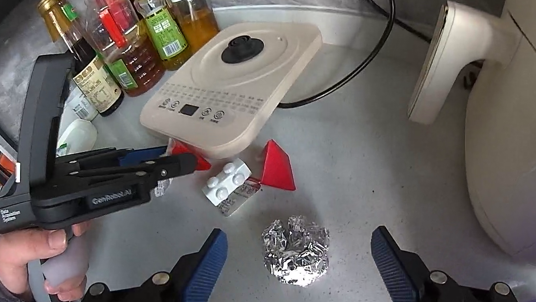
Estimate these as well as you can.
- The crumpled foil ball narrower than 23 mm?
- No
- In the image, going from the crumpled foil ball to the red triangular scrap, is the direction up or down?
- Up
